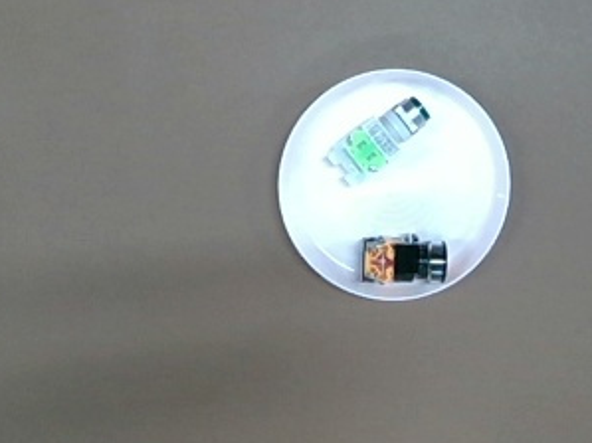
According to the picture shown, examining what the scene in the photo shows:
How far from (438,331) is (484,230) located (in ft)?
0.306

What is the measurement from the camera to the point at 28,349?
651 mm

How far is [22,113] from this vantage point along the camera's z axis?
0.628 metres

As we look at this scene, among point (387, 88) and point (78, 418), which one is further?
point (78, 418)

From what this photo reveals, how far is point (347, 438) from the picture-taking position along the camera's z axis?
65.1 cm

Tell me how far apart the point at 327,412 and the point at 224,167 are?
0.224 meters

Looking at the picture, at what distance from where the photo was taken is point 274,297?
2.096ft

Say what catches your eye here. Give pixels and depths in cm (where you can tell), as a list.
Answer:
- green-and-clear switch [379, 141]
- orange switch [398, 260]: 60.4 cm

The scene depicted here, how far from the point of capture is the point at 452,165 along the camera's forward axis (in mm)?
619

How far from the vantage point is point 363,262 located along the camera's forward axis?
2.049ft

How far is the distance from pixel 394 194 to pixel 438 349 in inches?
5.32

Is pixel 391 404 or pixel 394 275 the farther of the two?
pixel 391 404

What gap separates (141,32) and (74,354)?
273 mm

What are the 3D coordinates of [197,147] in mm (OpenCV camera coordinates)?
(-80, -60, 626)

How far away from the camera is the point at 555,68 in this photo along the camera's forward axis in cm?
60.7

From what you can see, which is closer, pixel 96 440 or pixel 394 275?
pixel 394 275

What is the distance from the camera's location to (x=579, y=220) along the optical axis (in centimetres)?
62.1

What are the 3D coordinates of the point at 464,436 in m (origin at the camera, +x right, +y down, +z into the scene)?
(0.143, 0.183, 0.647)
